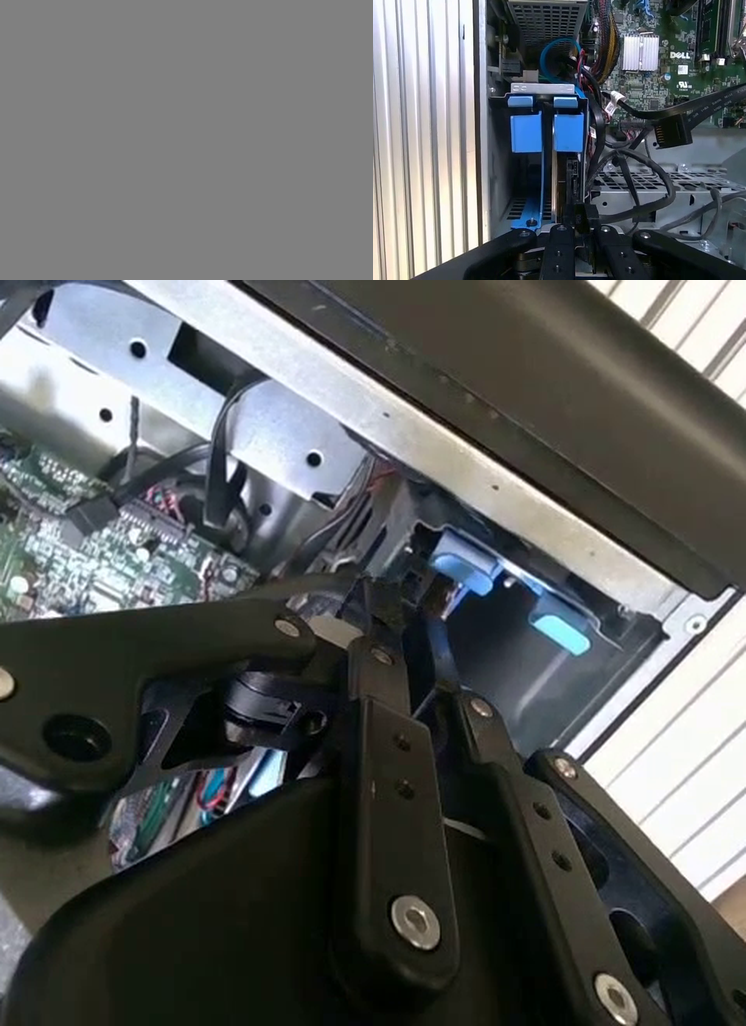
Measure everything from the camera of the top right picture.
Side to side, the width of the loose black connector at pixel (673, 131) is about 1.4 centimetres.
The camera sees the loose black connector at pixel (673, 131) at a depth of 10.2 centimetres.
